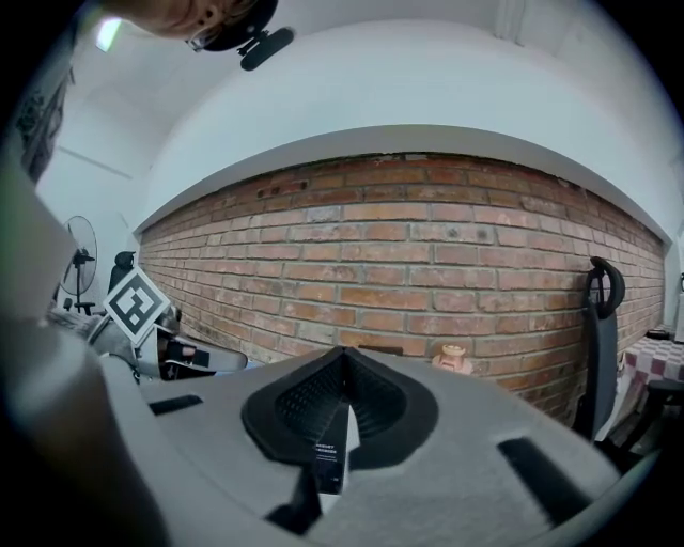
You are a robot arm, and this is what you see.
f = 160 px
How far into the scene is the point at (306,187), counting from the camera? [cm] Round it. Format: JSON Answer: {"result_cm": 51}
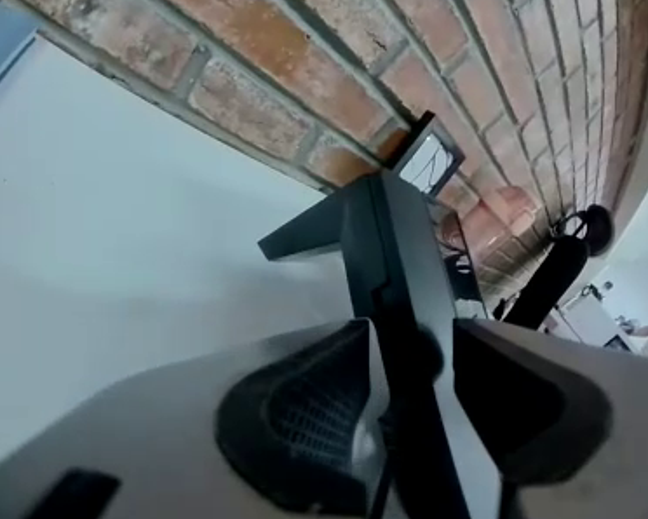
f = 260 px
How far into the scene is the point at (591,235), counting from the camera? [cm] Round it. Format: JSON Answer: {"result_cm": 51}
